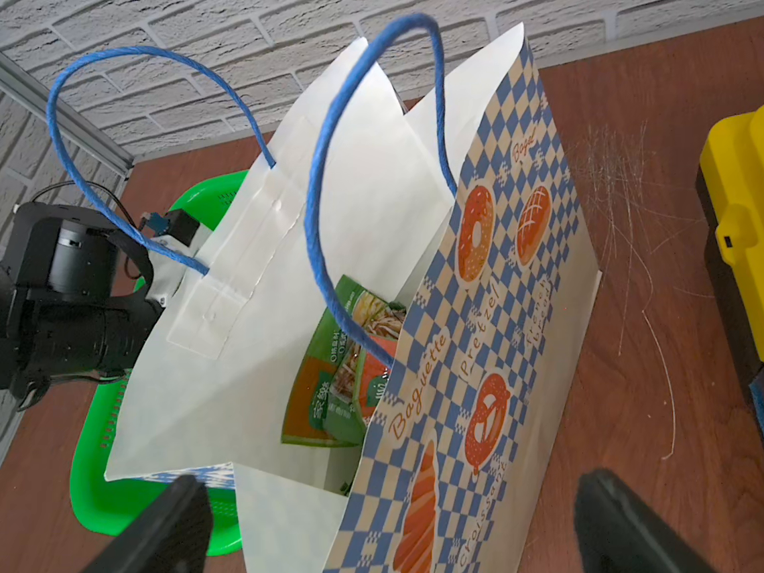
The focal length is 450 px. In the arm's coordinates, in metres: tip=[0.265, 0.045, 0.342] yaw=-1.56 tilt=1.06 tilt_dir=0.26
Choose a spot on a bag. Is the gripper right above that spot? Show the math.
Bag: at (384, 530)
Where the gripper would land: (568, 528)
Offset right in the picture ~ -0.048 m
Offset up in the picture ~ -0.003 m
Picture right, in the arm's axes = (cos(yaw), sin(yaw)) = (cos(-1.56), sin(-1.56)) = (0.011, -1.000)
Picture up, in the arm's axes = (-sin(yaw), cos(yaw)) = (1.000, 0.011)
Move = offset right * picture right + offset up * picture up = -0.048 * (0.011, -1.000) + (-0.003) * (1.000, 0.011) = (-0.004, 0.048) m
Target = tip + move = (0.265, 0.045) + (-0.004, 0.048) = (0.261, 0.093) m
Distance to move = sqrt((-0.004)**2 + 0.048**2) = 0.048 m
Lined up (within 0.02 m)? 0.048 >= 0.02, so no
